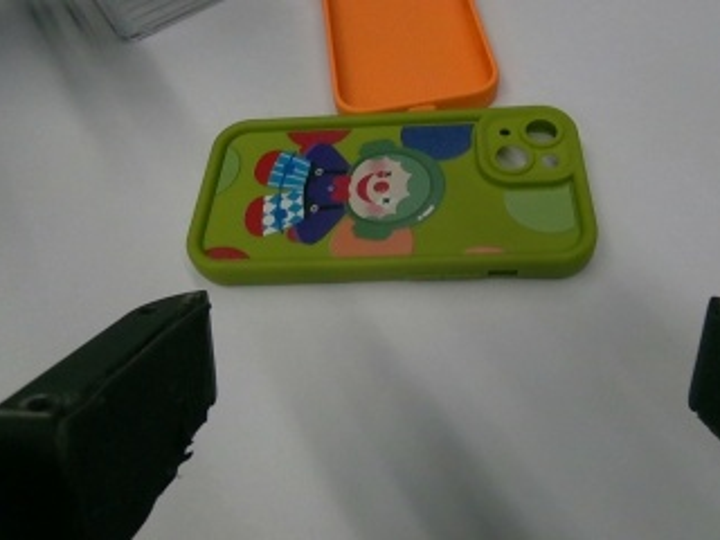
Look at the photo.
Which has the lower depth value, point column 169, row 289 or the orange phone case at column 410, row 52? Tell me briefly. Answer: Point column 169, row 289.
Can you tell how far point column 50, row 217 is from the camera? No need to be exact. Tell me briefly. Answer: Around 229 millimetres.
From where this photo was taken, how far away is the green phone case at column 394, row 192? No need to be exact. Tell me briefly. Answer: Somewhere near 188 millimetres.
